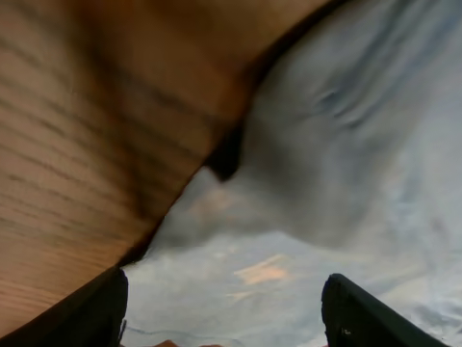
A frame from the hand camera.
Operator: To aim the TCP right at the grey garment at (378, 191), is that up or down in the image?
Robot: Up.
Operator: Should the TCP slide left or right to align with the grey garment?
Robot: Right.
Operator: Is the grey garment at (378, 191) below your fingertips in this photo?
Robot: No.
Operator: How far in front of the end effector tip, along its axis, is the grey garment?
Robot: Approximately 2.5 cm.
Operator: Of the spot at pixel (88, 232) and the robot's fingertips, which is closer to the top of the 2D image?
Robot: The spot at pixel (88, 232).
